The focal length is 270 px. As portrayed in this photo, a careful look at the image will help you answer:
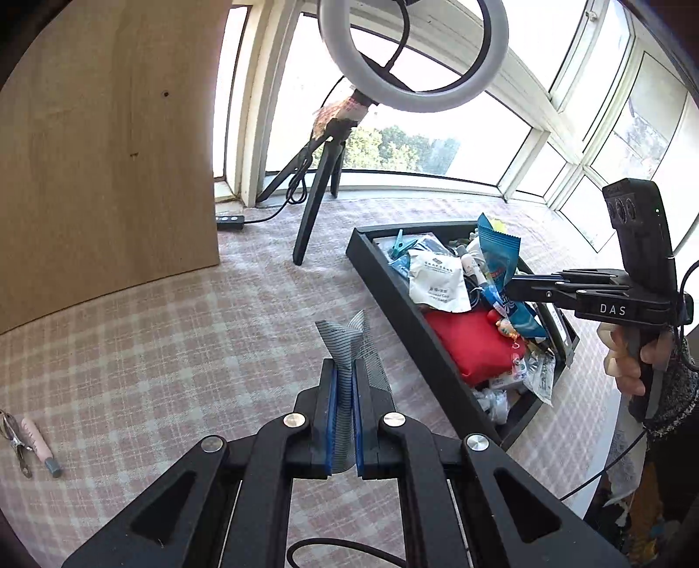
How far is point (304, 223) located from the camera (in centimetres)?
31.9

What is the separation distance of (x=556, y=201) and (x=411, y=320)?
1.54 m

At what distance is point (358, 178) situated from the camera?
0.51 m

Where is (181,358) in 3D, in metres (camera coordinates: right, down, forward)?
(-0.160, 0.061, 0.222)

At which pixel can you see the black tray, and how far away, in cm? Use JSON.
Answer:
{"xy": [410, 306], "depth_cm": 28.6}

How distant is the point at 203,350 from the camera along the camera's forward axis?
0.23 meters

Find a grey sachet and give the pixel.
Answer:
(349, 344)

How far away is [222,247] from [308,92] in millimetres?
277

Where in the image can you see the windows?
(437, 144)

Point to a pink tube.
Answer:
[42,445]

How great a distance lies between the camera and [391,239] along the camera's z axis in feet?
1.20

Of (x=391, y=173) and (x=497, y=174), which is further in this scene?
(x=497, y=174)

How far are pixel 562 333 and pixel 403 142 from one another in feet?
1.59

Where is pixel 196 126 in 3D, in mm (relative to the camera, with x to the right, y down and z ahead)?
(-140, -159, 186)

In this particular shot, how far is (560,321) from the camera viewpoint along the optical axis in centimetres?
32.7

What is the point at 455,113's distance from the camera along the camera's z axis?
48.6 centimetres

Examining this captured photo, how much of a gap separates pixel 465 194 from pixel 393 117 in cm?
36.5

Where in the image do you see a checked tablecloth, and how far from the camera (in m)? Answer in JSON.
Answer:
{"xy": [153, 349], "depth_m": 0.215}

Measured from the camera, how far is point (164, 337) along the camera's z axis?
0.23 m

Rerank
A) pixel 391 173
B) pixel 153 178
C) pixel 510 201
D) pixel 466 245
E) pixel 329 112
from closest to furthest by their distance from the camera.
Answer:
pixel 153 178 → pixel 329 112 → pixel 466 245 → pixel 391 173 → pixel 510 201

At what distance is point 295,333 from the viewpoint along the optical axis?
0.914ft
